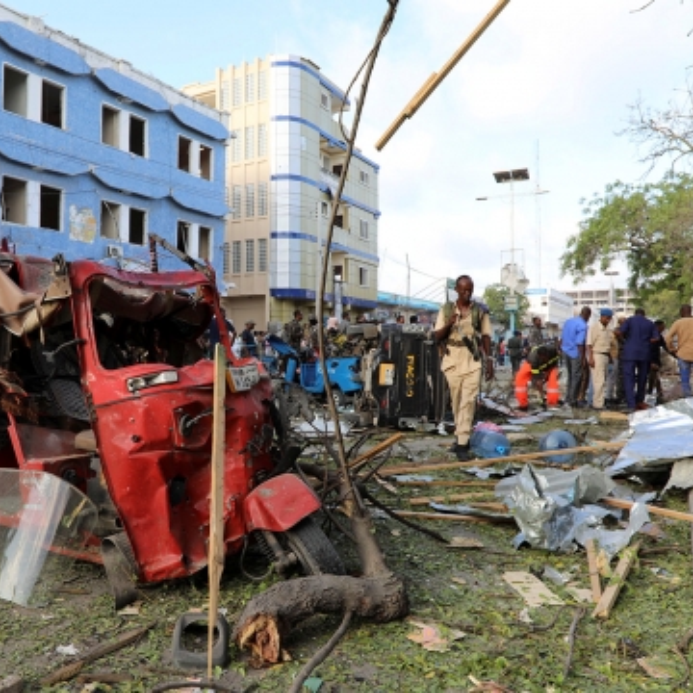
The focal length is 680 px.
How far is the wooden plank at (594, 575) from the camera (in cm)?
383.7
